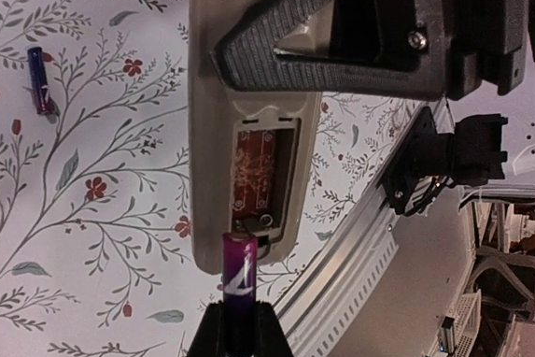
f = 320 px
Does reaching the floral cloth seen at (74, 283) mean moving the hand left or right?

left

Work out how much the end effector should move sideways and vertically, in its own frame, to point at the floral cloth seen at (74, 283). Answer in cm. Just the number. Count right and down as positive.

(-11.1, 7.0)

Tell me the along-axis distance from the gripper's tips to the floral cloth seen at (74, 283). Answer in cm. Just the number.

6.7

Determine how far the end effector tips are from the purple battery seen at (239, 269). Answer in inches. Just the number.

0.8

